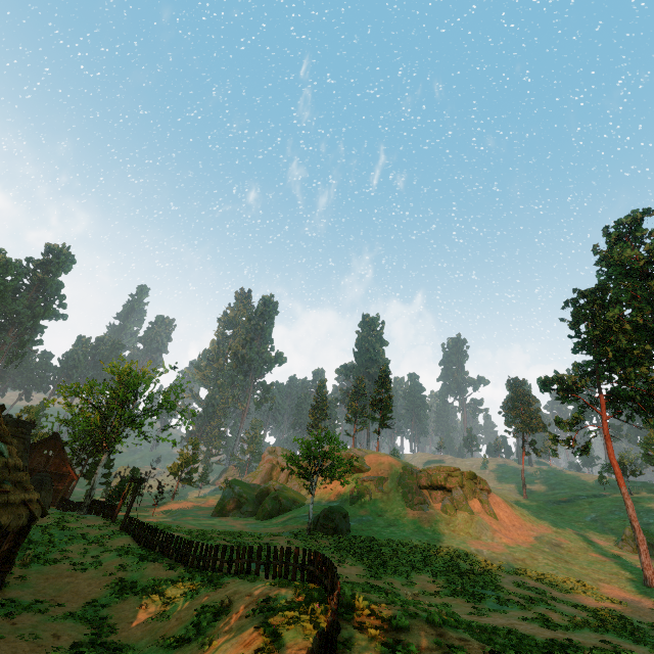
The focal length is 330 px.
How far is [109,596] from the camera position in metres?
15.9

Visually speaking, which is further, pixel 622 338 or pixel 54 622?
pixel 622 338

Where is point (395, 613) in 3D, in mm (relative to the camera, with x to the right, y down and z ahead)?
(2198, 9135, 10422)

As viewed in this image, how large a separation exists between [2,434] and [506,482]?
89.2 m

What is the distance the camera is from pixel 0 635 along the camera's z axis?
1170 cm

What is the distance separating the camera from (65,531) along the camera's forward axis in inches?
949

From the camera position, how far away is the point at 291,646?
817 centimetres

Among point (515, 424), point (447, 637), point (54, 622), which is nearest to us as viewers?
point (447, 637)

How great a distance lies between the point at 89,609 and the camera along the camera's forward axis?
15070mm

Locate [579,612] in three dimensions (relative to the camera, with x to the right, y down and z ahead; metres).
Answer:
(15.89, 17.95, 20.55)

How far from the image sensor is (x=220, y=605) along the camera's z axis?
489 inches

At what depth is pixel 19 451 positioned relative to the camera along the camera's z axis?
101 ft

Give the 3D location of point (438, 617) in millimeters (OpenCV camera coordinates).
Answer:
(3441, 8939, 10055)

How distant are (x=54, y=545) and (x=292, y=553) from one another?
16.7 metres

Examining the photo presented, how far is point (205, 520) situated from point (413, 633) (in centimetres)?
4040

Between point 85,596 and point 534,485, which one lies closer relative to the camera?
point 85,596

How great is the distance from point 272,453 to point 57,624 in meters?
56.2

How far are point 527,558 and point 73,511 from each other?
1860 inches

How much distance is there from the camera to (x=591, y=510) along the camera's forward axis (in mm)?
54094

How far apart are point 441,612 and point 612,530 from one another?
49917 mm

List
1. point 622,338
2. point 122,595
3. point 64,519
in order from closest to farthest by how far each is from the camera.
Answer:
point 122,595 < point 64,519 < point 622,338

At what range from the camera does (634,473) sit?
61625mm

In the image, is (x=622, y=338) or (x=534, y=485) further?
(x=534, y=485)
